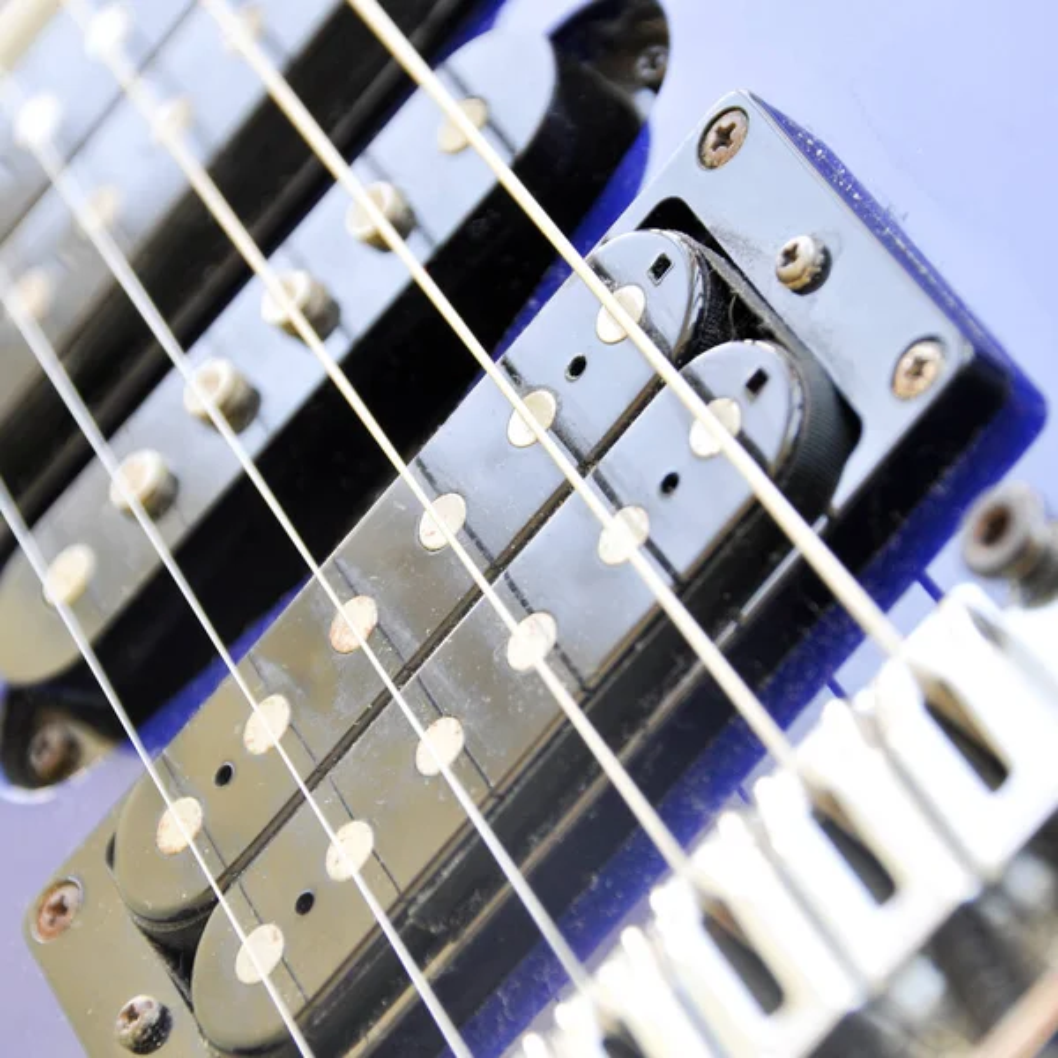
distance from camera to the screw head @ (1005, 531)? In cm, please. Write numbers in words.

twelve centimetres

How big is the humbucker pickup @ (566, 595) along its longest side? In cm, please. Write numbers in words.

eight centimetres

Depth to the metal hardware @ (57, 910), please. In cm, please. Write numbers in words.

seventeen centimetres

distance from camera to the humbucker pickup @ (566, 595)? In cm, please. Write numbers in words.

fifteen centimetres

